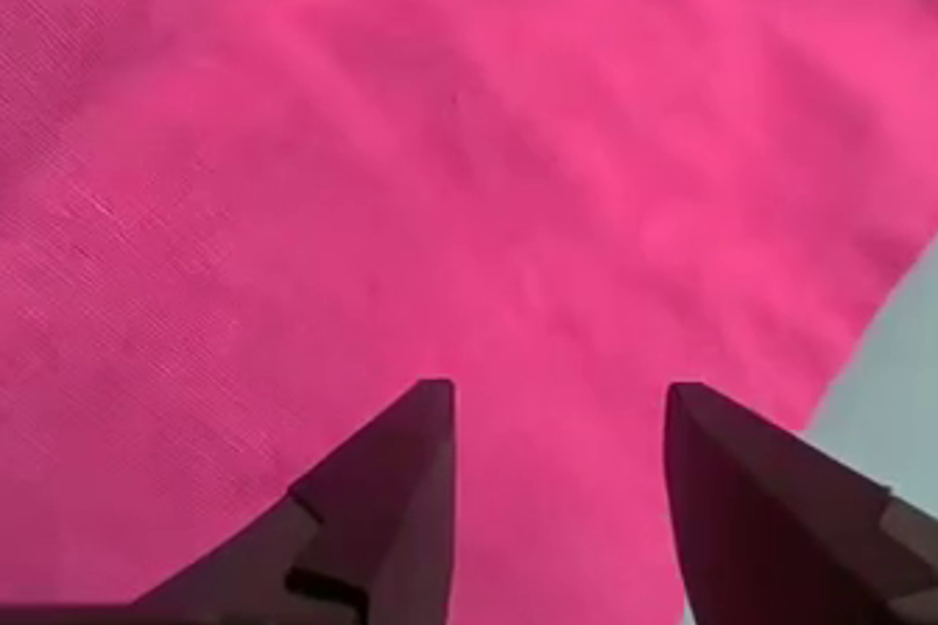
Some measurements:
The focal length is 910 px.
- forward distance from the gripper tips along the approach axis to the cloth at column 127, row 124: 2.5 centimeters
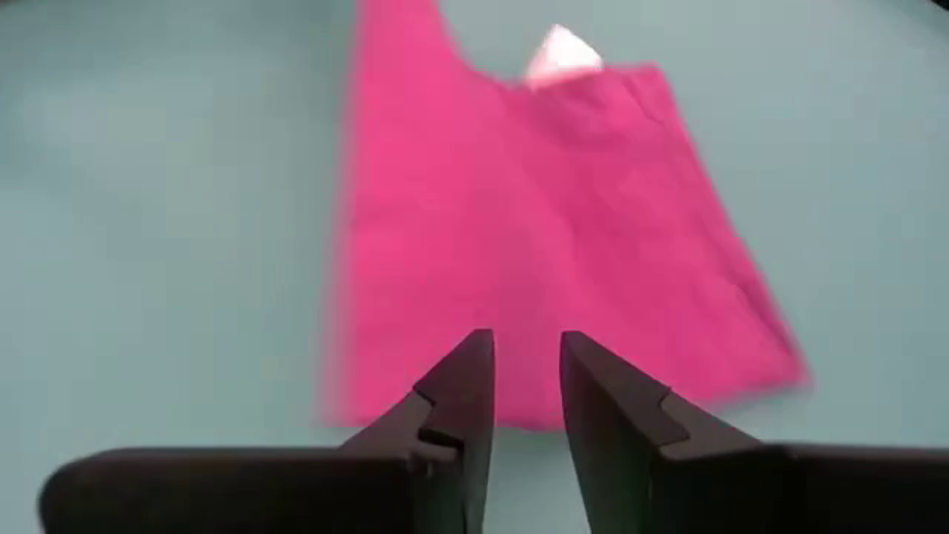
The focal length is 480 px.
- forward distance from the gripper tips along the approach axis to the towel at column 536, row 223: 17.3 centimeters
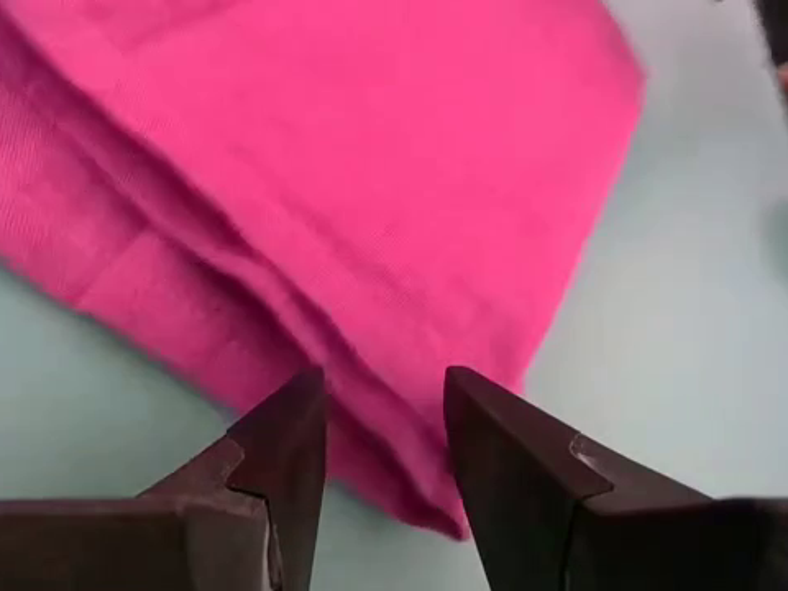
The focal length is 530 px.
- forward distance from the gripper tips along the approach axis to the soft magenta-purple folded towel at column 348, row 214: 3.2 centimeters
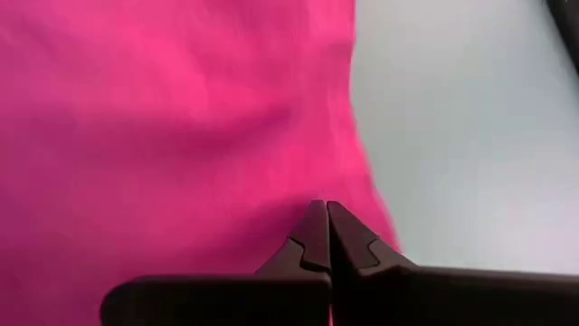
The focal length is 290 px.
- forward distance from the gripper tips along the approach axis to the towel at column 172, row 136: 0.7 centimeters
